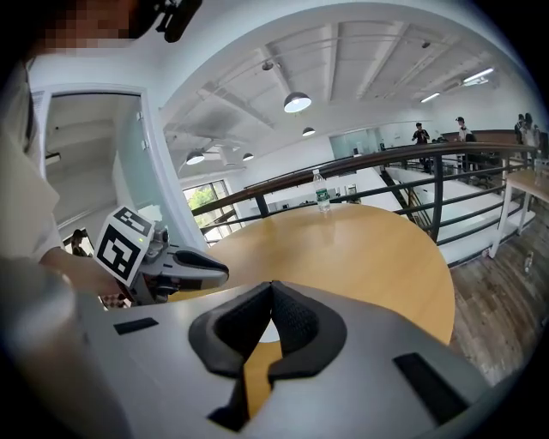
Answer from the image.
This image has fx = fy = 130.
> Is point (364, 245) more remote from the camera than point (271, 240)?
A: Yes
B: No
B
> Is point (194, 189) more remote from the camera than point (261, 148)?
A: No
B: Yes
A
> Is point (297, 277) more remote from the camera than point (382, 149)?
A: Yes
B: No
B
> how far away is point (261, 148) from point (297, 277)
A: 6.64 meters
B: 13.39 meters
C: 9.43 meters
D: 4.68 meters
A
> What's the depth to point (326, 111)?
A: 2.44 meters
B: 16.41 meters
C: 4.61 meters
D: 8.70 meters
C
